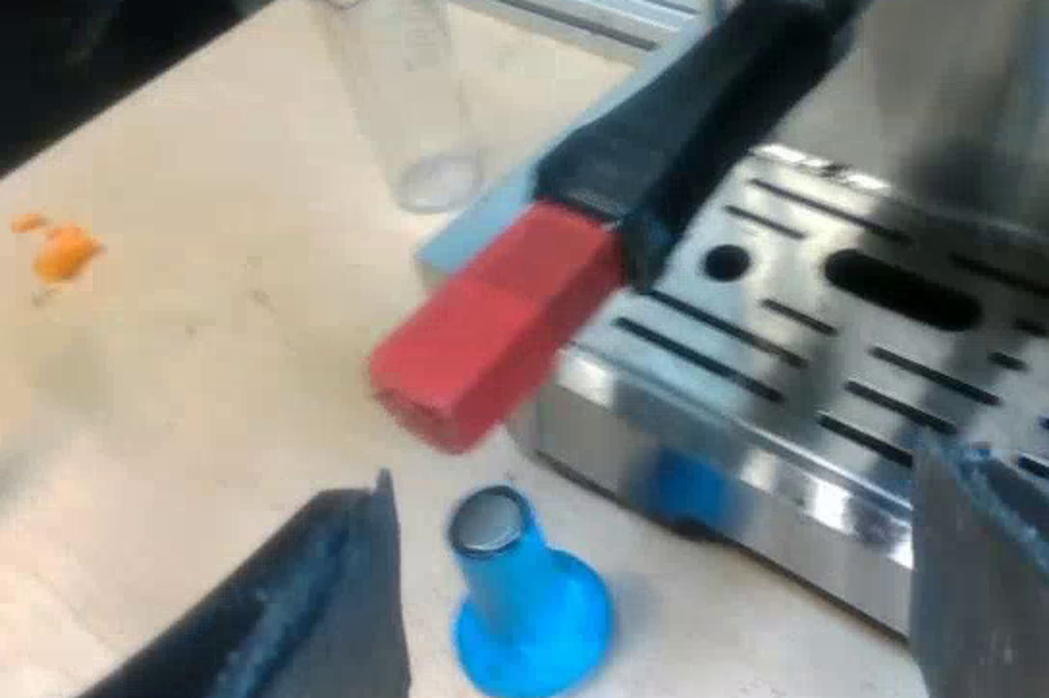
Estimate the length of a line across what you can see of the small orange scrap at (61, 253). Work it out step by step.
True size ≈ 2.9 cm
Edge pixels: (40, 276), (83, 229)
Size in the image = √((83 − 40)² + (276 − 229)²) = 64 px
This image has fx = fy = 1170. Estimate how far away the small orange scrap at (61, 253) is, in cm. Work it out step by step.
Distance from the camera = focal length × true size / size in the image = 1170 × 2.9 / 64 = 53.0 cm
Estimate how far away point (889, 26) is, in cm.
37.0
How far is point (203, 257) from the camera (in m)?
0.540
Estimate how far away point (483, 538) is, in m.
0.324
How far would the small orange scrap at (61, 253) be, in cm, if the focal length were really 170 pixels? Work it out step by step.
Distance from the camera = focal length × true size / size in the image = 170 × 2.9 / 64 = 7.7 cm
